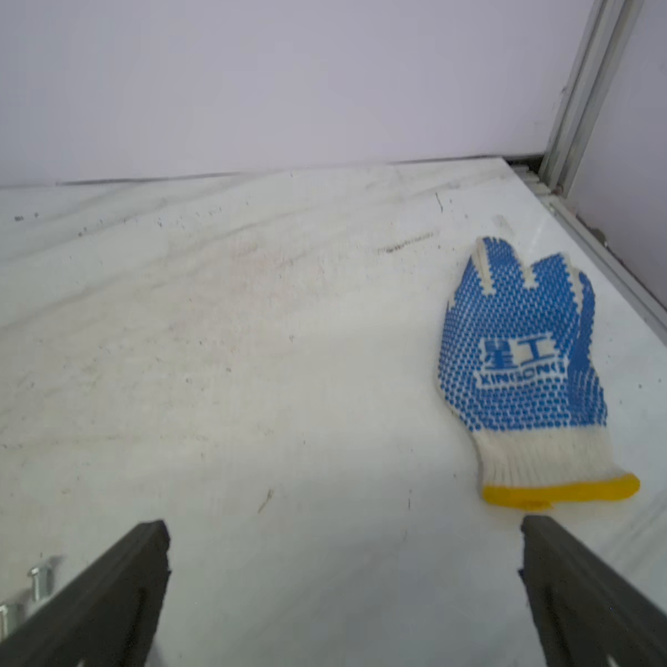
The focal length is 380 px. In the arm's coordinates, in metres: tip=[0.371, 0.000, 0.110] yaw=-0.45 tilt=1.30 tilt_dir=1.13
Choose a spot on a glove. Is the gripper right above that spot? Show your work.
Glove: at (518, 378)
Where the gripper would land: (345, 634)
Gap right in the image: about 0.100 m
Gap up in the image: about 0.106 m
Image right, in the arm's axes = (cos(yaw), sin(yaw)) = (cos(-0.45), sin(-0.45)) = (0.900, -0.435)
Image up, in the arm's axes = (-sin(yaw), cos(yaw)) = (0.435, 0.900)
Move = gap right * image right + gap up * image up = 0.100 * (0.900, -0.435) + 0.106 * (0.435, 0.900) = (0.136, 0.052) m
New position = tip + move = (0.371, 0.000) + (0.136, 0.052) = (0.507, 0.052) m
Length of the move = sqrt(0.136^2 + 0.052^2) = 0.146 m
Lined up (within 0.02 m)? 0.146 >= 0.02, so no
